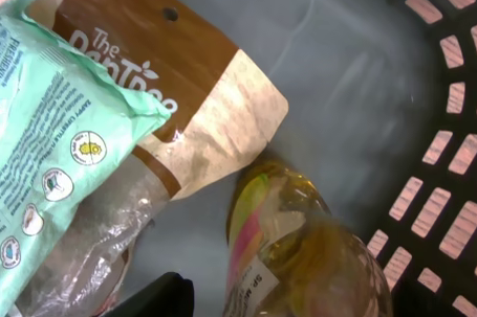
Move the end effector until it points at the brown pouch at (195, 97) — how far in each direction, sideways and vertical?
left by 4.2 centimeters and up by 3.4 centimeters
Work out how much the end effector should move sideways and vertically to point at the mint packet at (31, 139).
left by 9.9 centimeters and up by 2.6 centimeters
Project the fingertip-to-brown pouch at (195, 97) vector onto the approach axis: how long is it?
8.3 centimeters
